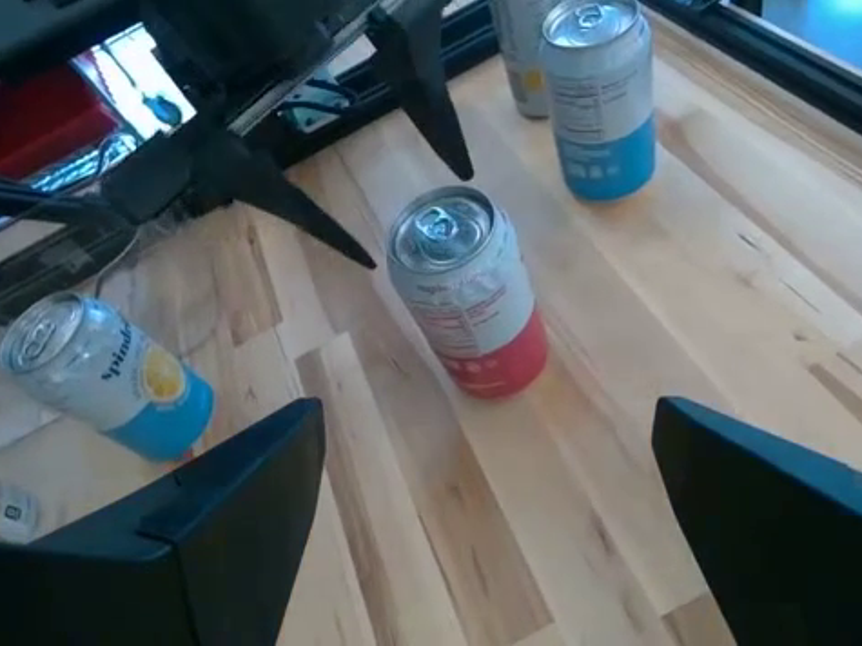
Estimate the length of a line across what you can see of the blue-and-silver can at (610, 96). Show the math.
True size ≈ 6.1 cm
Opposite edges: (550, 99), (652, 94)
Size in the image = √((652 − 550)² + (99 − 94)²) = 102 px
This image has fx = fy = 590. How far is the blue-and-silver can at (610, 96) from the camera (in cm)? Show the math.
Distance from the camera = focal length × true size ÷ size in the image = 590 × 6.1 ÷ 102 = 35.3 cm
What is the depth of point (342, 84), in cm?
58.1
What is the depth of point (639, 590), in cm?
27.7
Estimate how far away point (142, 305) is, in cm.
51.6
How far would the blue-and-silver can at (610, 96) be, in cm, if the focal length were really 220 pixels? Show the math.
Distance from the camera = focal length × true size ÷ size in the image = 220 × 6.1 ÷ 102 = 13.2 cm
